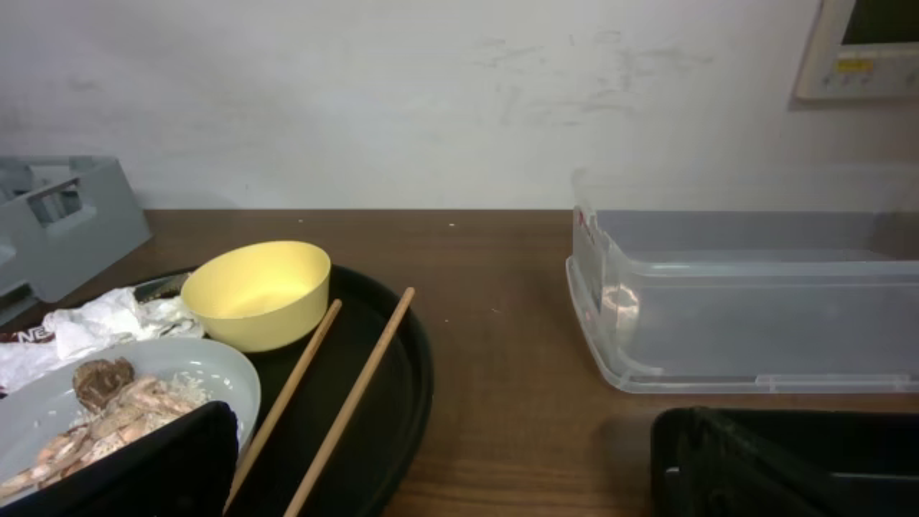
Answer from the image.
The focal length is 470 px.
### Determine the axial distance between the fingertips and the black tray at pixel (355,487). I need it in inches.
Something like 4.6 inches.

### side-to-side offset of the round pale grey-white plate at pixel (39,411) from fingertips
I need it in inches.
For the round pale grey-white plate at pixel (39,411): 11.4 inches to the left.

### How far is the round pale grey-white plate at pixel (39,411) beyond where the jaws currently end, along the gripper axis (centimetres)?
17.3 centimetres along the approach axis.

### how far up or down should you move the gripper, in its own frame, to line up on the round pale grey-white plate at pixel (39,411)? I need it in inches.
The up/down offset of the round pale grey-white plate at pixel (39,411) from the tool axis, in the end effector's frame, is 6.3 inches down.

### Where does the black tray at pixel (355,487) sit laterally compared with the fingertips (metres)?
0.059 metres to the left to line up with the black tray at pixel (355,487).

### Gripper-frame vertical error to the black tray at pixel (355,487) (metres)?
The TCP, moving up or down in the gripper's frame to center on the black tray at pixel (355,487), needs to go 0.163 metres down.

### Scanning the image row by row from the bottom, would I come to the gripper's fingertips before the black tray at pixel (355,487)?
No.

